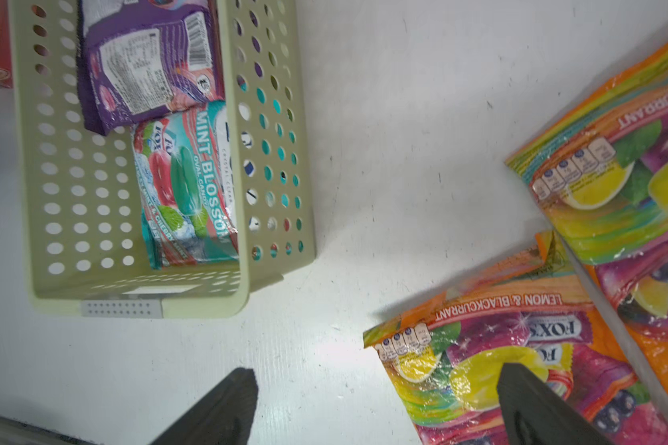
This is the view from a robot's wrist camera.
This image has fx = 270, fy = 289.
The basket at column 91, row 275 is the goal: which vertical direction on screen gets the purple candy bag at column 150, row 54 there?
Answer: down
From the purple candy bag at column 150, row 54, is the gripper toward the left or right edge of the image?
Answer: right
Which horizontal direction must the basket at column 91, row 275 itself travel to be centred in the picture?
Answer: right
